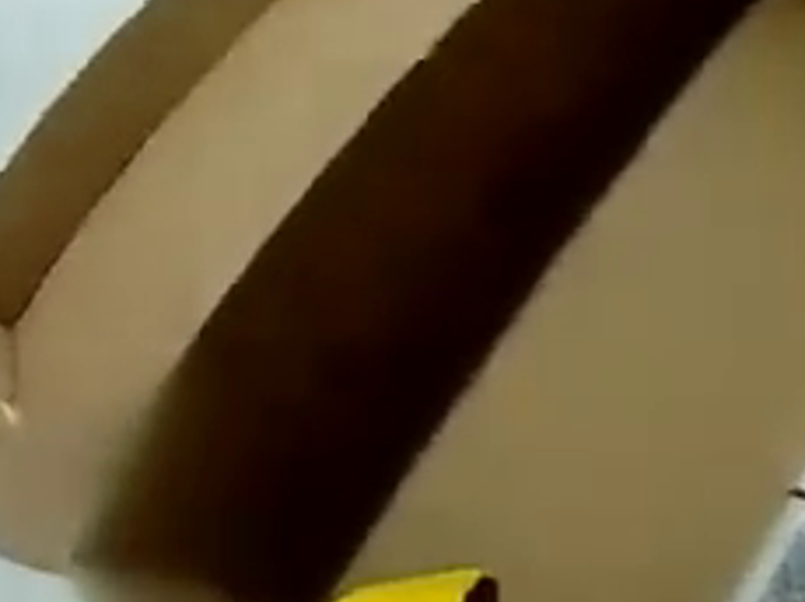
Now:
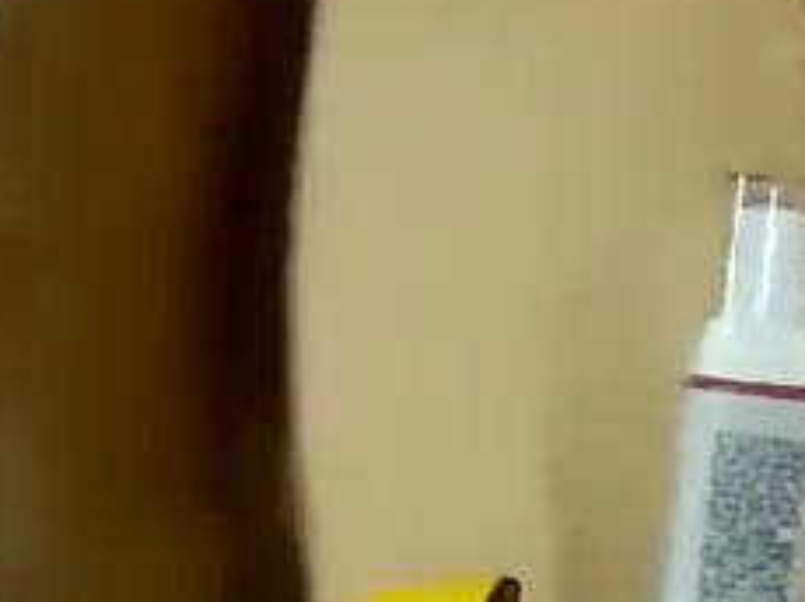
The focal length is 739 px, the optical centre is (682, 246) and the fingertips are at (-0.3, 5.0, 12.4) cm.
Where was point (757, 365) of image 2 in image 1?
out of view
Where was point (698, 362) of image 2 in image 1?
[803, 480]
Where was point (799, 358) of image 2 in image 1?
out of view
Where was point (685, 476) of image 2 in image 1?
[766, 551]
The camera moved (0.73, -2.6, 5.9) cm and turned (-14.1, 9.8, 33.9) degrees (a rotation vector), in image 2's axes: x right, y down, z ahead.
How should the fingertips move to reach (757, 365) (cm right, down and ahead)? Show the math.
Match in image 1: out of view, so can't triangulate
Depth ≈ 13.0 cm
Right of the camera = (x - centre x) * depth / focal length = (757 - 682) * 13.0 / 739 = 1.3 cm
Down from the camera = (y - centre y) * depth / focal length = (365 - 246) * 13.0 / 739 = 2.1 cm
From the fingertips = (right, down, depth) - fingertips = (1.3, 2.1, 13.0) - (-0.3, 5.0, 12.4) = (1.6, -2.9, 0.6) cm
Between the fingers? no
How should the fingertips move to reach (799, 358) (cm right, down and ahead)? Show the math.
Match in image 1: out of view, so can't triangulate
Depth ≈ 13.1 cm
Right of the camera = (x - centre x) * depth / focal length = (799 - 682) * 13.1 / 739 = 2.1 cm
Down from the camera = (y - centre y) * depth / focal length = (358 - 246) * 13.1 / 739 = 2.0 cm
From the fingertips = (right, down, depth) - fingertips = (2.1, 2.0, 13.1) - (-0.3, 5.0, 12.4) = (2.4, -3.0, 0.7) cm
Between the fingers? no
